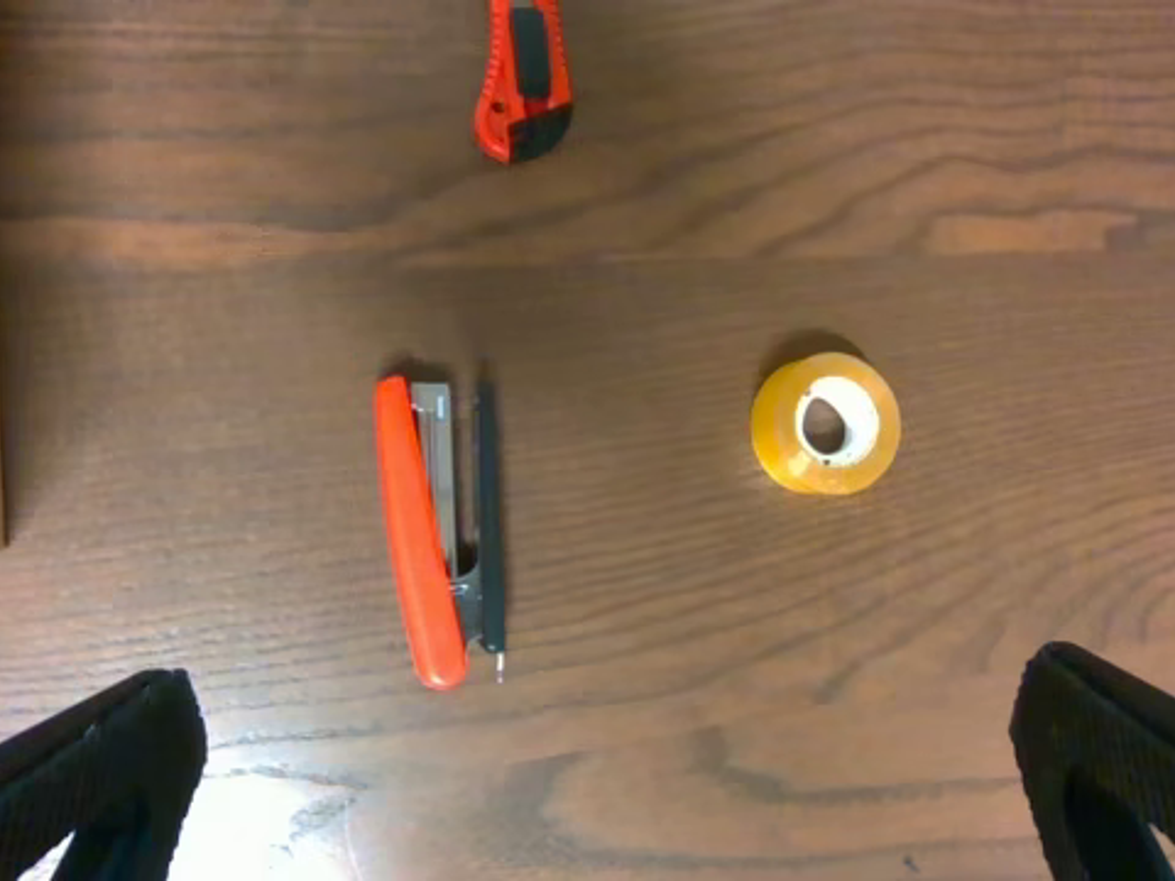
1. With the gripper fingers opening to 0.1 m, is the yellow tape roll narrow enough to fit between them?
yes
2. Is the slim red box cutter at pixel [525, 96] located up or down from the stapler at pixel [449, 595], as seen in the picture?
up
3. Picture the camera frozen in place: which way must the yellow tape roll move to reach the horizontal centre of the image?
left
4. To end up at the yellow tape roll, should the stapler be nudged left or right?
right
5. In the camera view, which way is the yellow tape roll from the slim red box cutter: left or right?
right
6. On screen, is the slim red box cutter positioned down or up compared with the yellow tape roll?
up
